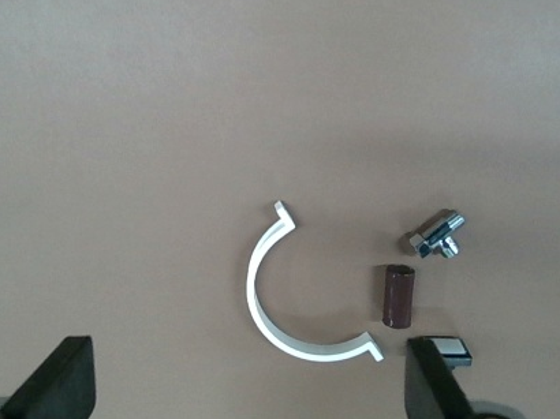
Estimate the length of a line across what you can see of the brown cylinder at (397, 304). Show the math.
Actual span: about 6.5 cm
Endpoints: (396, 328), (400, 265)
Apparent span = sqrt((400 - 396)^2 + (328 - 265)^2) = 63 px
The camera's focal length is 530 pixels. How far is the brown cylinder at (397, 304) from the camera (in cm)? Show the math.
Distance = focal length * actual span / apparent span = 530 * 6.5 / 63 = 54.7 cm
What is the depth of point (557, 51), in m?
0.532
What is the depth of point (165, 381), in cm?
57.7
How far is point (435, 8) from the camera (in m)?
0.522
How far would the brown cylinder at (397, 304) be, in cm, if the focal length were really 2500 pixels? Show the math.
Distance = focal length * actual span / apparent span = 2500 * 6.5 / 63 = 257.9 cm
